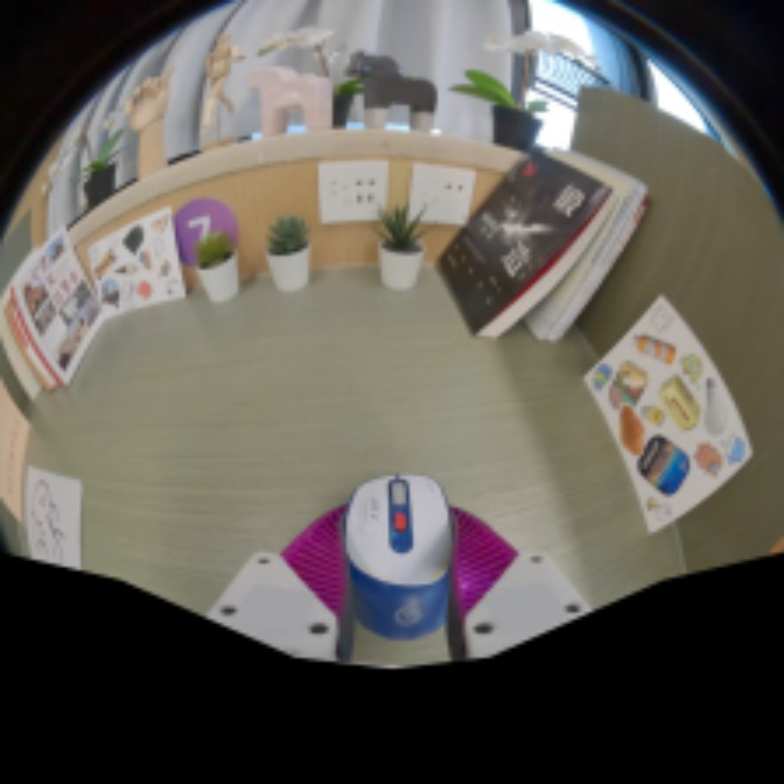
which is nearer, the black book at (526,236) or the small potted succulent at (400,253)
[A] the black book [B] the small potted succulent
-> [A] the black book
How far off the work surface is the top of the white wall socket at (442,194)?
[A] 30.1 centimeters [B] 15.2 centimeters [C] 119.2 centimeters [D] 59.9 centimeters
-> [B] 15.2 centimeters
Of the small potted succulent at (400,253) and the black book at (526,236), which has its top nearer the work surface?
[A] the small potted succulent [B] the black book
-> [A] the small potted succulent
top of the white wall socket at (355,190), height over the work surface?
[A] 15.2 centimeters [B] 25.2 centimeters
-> [A] 15.2 centimeters
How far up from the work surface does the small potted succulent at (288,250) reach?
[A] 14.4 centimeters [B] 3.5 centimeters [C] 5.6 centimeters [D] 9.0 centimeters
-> [D] 9.0 centimeters
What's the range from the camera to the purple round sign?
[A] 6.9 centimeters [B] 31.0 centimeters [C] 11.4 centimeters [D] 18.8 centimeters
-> [B] 31.0 centimeters
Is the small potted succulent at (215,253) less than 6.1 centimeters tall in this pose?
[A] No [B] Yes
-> [A] No
